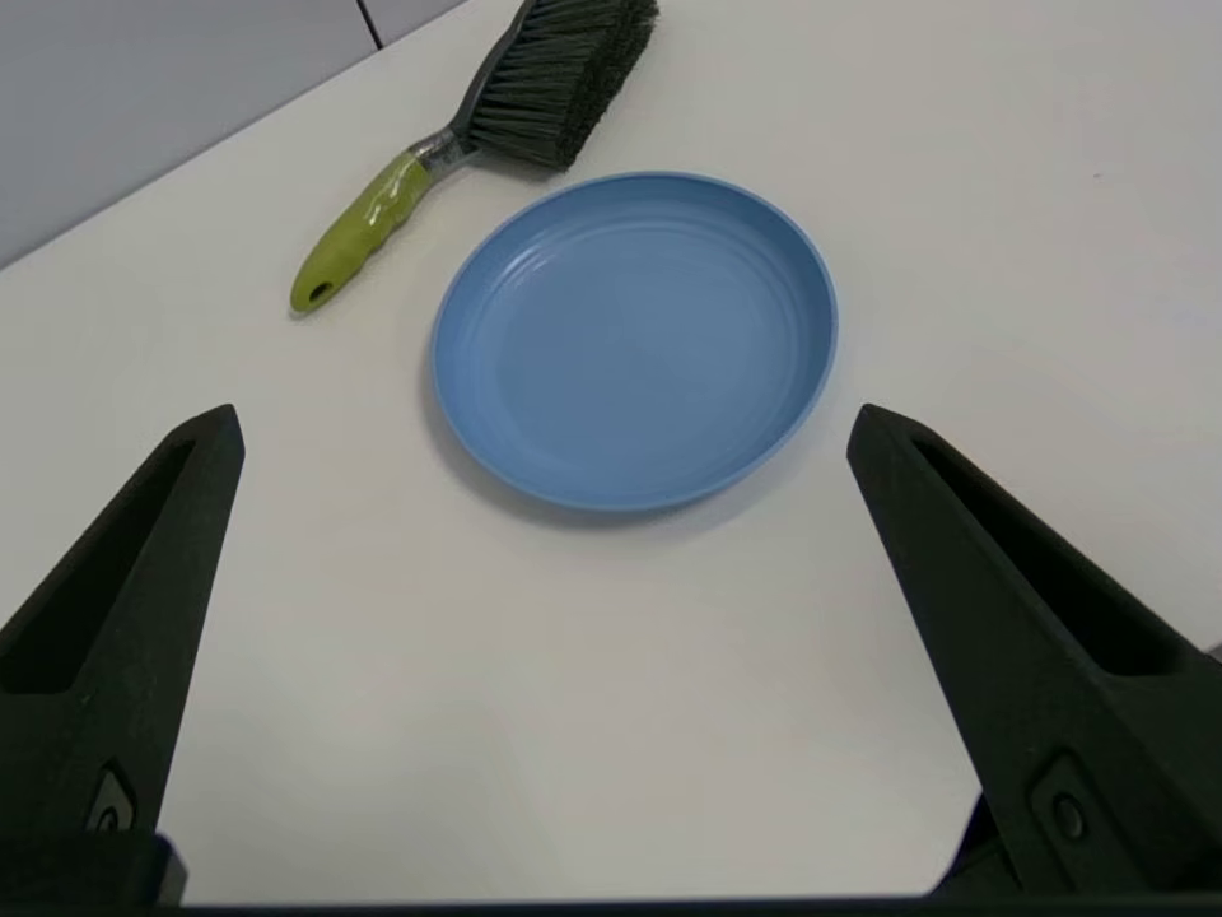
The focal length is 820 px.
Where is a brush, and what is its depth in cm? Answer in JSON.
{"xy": [559, 65], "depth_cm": 47.9}
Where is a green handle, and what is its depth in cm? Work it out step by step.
Pixel: (395, 192)
Endpoints: (291, 306), (421, 164)
Apparent size = sqrt((421 - 291)^2 + (306 - 164)^2) = 193 px
Real size: about 11.5 cm
Depth = focal length * real size / apparent size = 820 * 11.5 / 193 = 48.9 cm
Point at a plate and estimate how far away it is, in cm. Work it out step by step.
Pixel: (638, 329)
Endpoints: (432, 342), (835, 342)
Apparent size = 835 - 432 = 403 px
Real size: about 19.7 cm
Depth = focal length * real size / apparent size = 820 * 19.7 / 403 = 40.1 cm
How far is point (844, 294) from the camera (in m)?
0.408
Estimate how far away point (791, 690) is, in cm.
33.4
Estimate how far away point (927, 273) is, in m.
0.400
